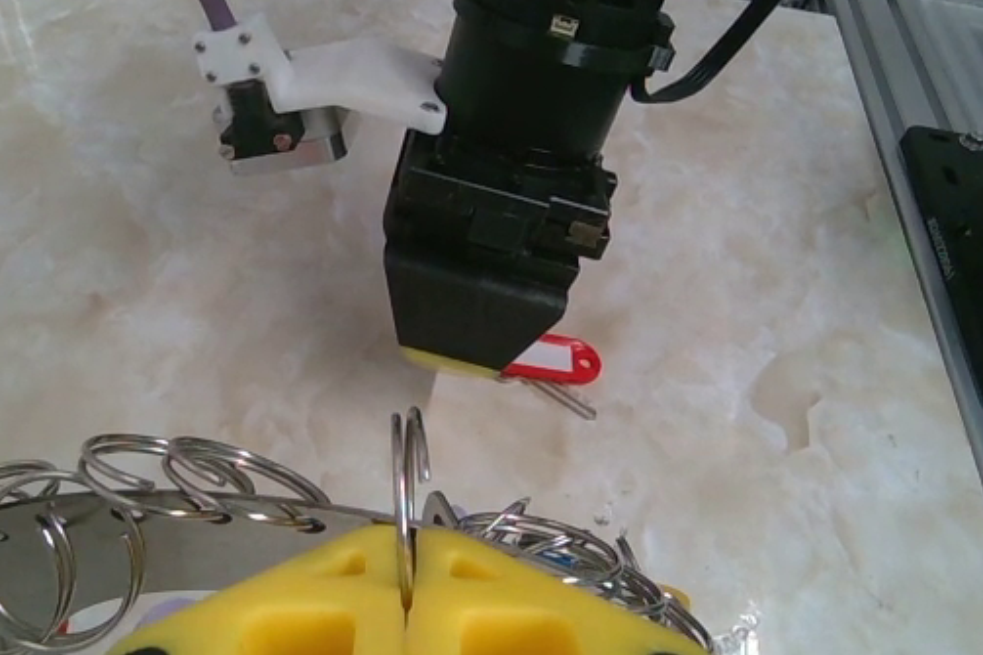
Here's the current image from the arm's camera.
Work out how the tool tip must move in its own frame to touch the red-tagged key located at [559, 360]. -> Right 62 mm, down 91 mm and forward 200 mm
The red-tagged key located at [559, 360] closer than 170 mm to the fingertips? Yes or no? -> No
